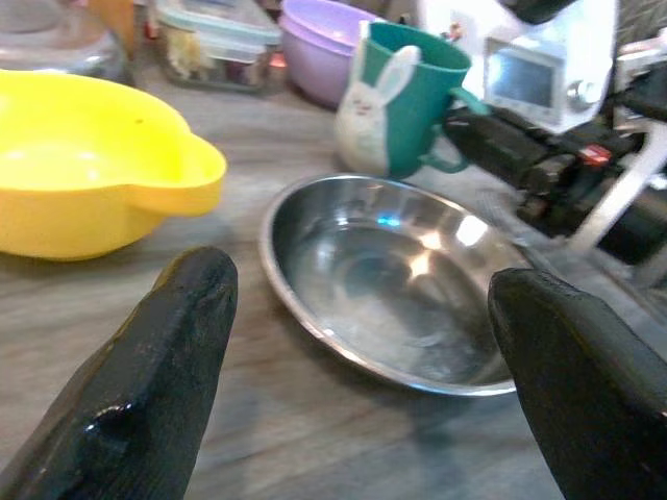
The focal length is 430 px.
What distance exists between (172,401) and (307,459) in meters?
0.12

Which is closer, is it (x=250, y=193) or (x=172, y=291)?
(x=172, y=291)

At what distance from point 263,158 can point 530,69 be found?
387 mm

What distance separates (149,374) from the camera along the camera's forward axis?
58 millimetres

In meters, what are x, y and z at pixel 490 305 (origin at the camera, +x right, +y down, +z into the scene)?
(0.038, 0.014, 0.105)

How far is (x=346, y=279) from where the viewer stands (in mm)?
236

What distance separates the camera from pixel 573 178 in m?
0.22

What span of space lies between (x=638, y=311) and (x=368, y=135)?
0.783ft

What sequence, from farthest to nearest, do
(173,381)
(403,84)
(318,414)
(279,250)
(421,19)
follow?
(421,19)
(403,84)
(279,250)
(318,414)
(173,381)

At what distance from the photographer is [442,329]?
230 millimetres

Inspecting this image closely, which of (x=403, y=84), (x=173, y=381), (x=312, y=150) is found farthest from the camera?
(x=312, y=150)

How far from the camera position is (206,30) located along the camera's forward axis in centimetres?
35.3

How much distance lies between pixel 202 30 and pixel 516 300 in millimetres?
358

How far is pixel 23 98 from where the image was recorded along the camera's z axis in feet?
0.68

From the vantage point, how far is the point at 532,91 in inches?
20.50

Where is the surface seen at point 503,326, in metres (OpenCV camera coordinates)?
(0.038, 0.018, 0.096)

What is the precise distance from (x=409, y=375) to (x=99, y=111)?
20.5 cm

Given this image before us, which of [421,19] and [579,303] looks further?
[421,19]

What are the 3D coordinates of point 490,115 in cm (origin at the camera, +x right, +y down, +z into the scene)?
(9.1, -7.8, 25.0)

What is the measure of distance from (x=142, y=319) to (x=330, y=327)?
14.5cm

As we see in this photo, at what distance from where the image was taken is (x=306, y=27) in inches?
15.07

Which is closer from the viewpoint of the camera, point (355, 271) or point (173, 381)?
point (173, 381)

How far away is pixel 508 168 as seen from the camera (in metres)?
0.23
